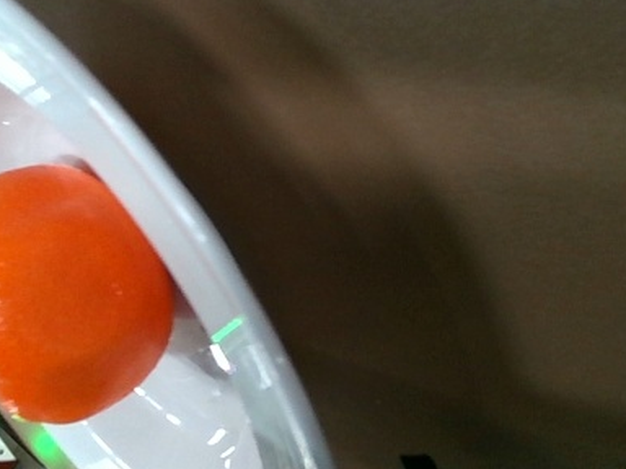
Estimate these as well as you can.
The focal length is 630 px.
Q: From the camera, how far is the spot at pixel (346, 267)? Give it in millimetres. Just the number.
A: 138
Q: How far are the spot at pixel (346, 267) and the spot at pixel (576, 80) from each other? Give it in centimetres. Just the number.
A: 6.4
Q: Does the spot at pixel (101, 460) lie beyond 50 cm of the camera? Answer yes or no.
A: no
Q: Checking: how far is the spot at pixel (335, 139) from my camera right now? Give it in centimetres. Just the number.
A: 12.2
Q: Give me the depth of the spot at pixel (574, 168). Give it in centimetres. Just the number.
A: 9.4
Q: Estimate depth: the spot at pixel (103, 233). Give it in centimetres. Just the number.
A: 14.3
